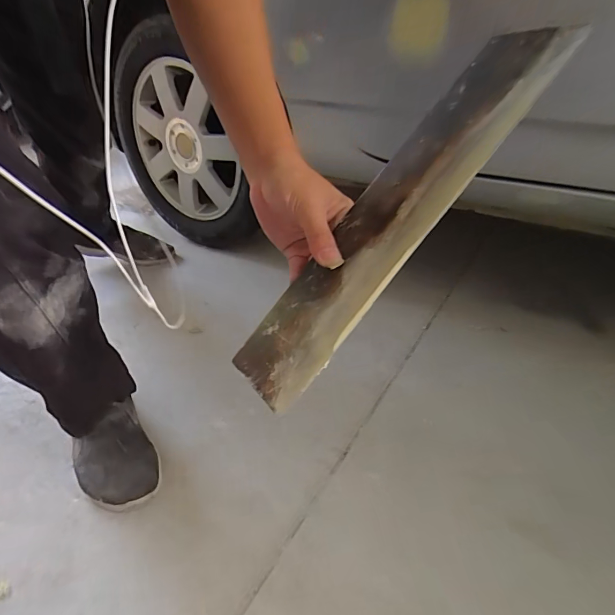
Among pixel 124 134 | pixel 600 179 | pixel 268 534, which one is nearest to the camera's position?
pixel 268 534

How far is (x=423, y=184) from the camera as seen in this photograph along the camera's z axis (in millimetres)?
315

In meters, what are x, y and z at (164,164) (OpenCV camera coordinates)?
(-0.406, -0.406, 1.148)

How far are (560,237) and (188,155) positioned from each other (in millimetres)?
1017

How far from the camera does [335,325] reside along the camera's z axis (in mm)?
298

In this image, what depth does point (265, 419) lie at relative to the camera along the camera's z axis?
0.71 m

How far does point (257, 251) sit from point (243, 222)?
3.89 inches

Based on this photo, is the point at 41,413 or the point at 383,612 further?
the point at 41,413

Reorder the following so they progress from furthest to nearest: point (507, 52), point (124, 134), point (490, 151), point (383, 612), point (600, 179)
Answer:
point (124, 134), point (600, 179), point (383, 612), point (507, 52), point (490, 151)

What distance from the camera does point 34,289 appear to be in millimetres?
359

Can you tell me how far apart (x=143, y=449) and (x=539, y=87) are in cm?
62.8

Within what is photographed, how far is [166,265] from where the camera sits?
111.8cm

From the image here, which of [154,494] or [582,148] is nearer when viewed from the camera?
[154,494]

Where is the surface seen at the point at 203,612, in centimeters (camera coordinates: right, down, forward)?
(-11.5, 33.5, 44.6)

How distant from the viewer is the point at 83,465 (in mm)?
571

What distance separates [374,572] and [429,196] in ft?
1.47

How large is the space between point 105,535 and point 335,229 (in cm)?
48.2

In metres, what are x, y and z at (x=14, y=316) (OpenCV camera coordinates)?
(-0.255, 0.008, 0.352)

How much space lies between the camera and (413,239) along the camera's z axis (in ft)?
0.96

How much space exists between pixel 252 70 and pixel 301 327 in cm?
25.3

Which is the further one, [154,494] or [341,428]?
[341,428]

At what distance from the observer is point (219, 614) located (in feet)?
1.46

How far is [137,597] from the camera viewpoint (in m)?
0.46
